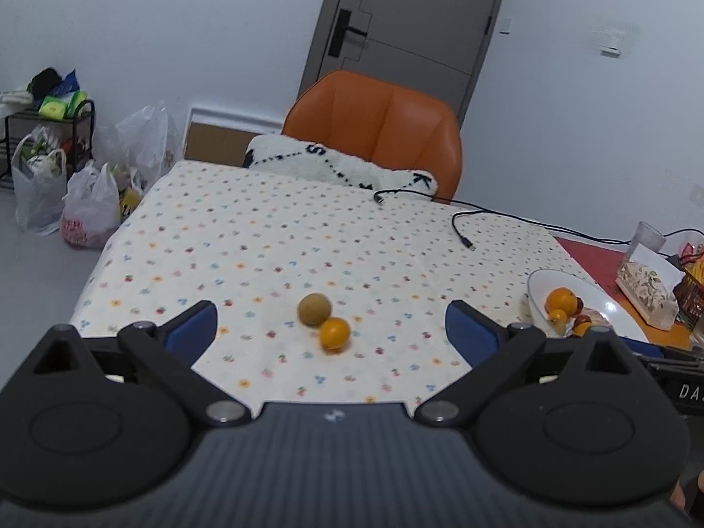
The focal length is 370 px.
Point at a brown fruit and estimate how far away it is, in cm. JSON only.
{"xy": [313, 309], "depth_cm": 28.9}
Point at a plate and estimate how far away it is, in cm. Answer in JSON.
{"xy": [543, 280], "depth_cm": 41.2}
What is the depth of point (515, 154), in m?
1.45
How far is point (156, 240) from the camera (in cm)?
33.4
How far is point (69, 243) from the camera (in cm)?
128.8
